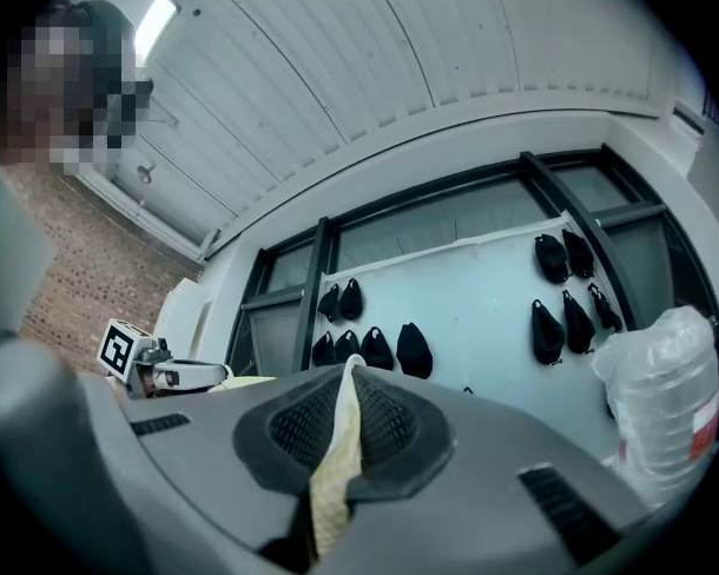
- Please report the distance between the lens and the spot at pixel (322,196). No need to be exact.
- It's about 133 cm away.
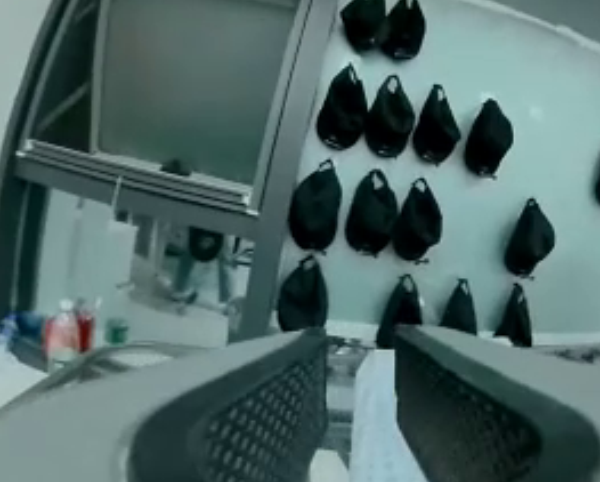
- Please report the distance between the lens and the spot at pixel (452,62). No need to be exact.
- It's about 101 cm away.
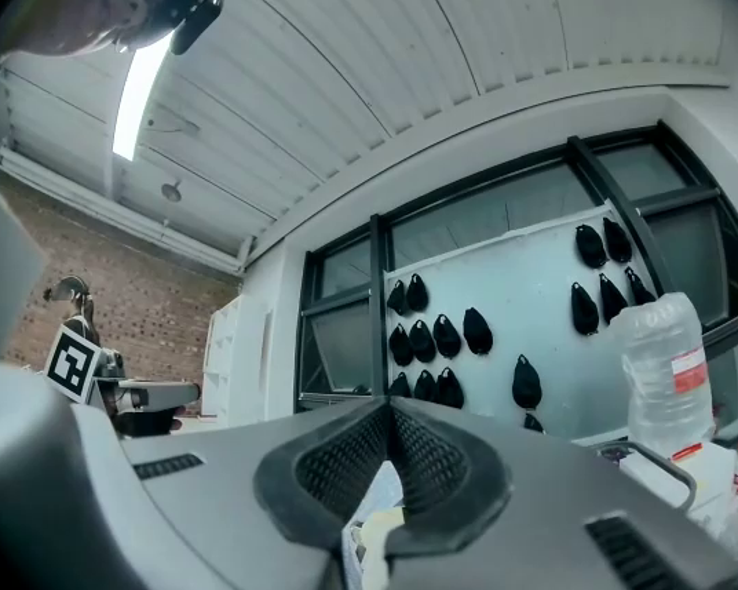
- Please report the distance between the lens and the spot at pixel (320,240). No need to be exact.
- It's about 219 cm away.
